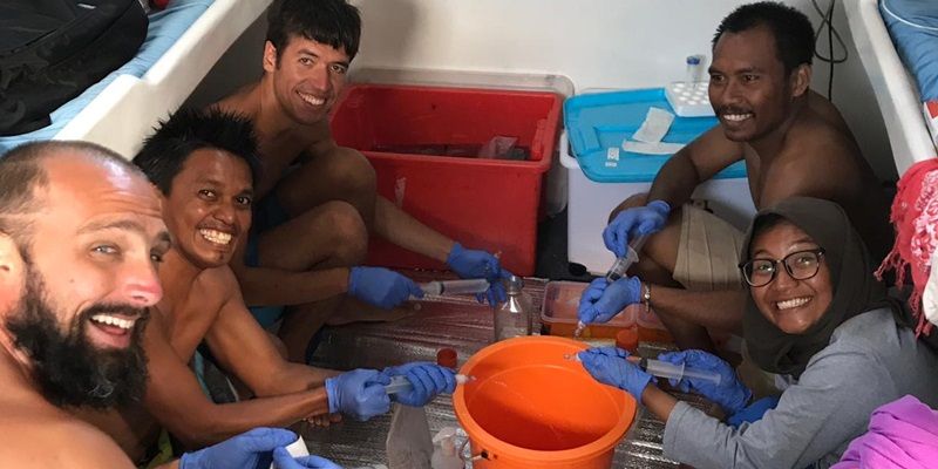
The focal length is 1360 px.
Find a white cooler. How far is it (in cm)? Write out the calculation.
Location: (612, 195)
Opposite edges: (568, 213), (750, 197)
Span in the image = sqrt((750 - 568)**2 + (213 - 197)**2) = 183 px
True span ~ 43.3 cm
Depth = focal length * true span / span in the image = 1360 * 43.3 / 183 = 321.8 cm
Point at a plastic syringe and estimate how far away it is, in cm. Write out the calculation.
Location: (666, 369)
Opposite edges: (564, 354), (719, 378)
Span in the image = sqrt((719 - 564)**2 + (378 - 354)**2) = 157 px
True span ~ 30.2 cm
Depth = focal length * true span / span in the image = 1360 * 30.2 / 157 = 261.6 cm
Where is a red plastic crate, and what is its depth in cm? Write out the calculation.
Location: (455, 178)
Opposite edges: (335, 106), (537, 204)
Span in the image = sqrt((537 - 335)**2 + (204 - 106)**2) = 225 px
True span ~ 54.2 cm
Depth = focal length * true span / span in the image = 1360 * 54.2 / 225 = 327.6 cm
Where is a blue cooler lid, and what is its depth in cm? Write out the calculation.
Location: (618, 126)
Opposite edges: (564, 123), (745, 165)
Span in the image = sqrt((745 - 564)**2 + (165 - 123)**2) = 186 px
True span ~ 45.0 cm
Depth = focal length * true span / span in the image = 1360 * 45.0 / 186 = 329.0 cm
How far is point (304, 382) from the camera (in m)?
2.629
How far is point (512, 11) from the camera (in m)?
3.433
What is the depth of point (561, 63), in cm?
347.9
